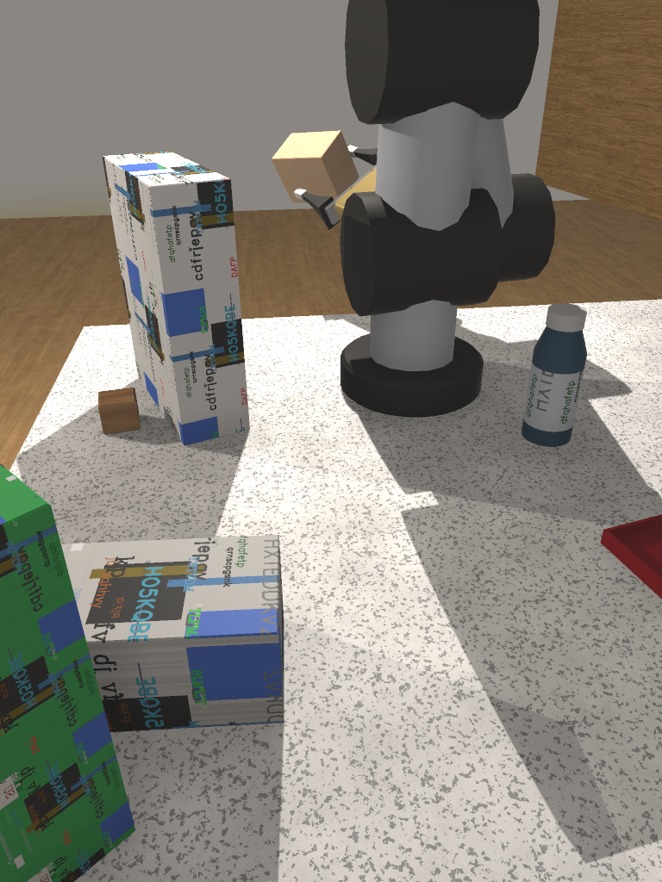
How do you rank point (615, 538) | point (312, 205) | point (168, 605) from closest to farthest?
point (168, 605)
point (615, 538)
point (312, 205)

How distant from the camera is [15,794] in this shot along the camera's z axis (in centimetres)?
25.5

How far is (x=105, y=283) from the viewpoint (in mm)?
3331

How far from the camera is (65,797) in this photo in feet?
0.899

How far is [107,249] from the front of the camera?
385.0cm

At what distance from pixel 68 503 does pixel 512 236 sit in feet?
1.545

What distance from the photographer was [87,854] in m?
0.296

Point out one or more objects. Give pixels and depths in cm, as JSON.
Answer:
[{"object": "block", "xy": [119, 410], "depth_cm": 61.4}]

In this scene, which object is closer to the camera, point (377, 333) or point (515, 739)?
point (515, 739)

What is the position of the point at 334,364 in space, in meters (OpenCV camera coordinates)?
(0.004, -0.082, 0.748)

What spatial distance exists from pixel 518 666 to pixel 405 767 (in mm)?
93

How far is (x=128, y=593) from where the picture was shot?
1.162ft

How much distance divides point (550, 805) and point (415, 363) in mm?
403

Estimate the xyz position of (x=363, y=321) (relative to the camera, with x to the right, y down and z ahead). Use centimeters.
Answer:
(4.0, -14.6, 85.7)

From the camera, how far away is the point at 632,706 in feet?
1.217

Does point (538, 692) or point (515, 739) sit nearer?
point (515, 739)

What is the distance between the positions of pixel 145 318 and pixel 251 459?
0.530 feet

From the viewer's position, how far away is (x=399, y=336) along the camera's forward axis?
0.637 m
